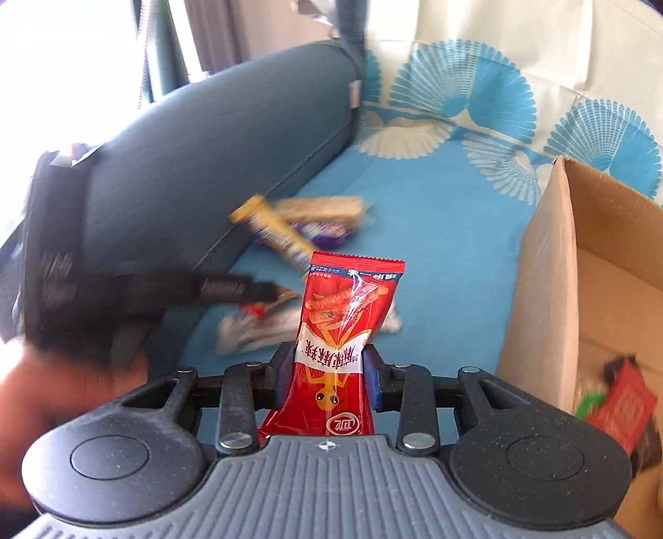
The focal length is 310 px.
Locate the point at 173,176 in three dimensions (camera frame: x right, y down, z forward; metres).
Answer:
(-0.142, -0.093, 0.247)

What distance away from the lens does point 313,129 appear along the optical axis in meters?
0.42

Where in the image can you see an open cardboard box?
[551, 290]

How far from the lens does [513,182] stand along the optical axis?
16.15 inches

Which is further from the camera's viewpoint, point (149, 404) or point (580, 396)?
point (580, 396)

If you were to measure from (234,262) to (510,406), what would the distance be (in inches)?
12.87

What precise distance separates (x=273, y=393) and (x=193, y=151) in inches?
10.24

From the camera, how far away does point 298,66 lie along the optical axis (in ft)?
1.29

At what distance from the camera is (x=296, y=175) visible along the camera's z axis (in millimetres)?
414

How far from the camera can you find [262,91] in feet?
1.09

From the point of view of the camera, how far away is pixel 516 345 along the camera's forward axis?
0.20 m

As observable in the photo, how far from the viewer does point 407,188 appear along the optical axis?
1.346 feet

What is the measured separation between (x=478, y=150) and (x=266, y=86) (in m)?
0.36

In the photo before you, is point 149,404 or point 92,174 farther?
point 92,174

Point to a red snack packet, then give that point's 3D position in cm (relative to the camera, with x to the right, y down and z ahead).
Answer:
[352, 299], at (1.2, 1.1, 15.4)

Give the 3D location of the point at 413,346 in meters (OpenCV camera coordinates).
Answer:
(0.077, 0.061, 0.266)

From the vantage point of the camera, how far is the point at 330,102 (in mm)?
432

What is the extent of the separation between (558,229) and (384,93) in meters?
0.44
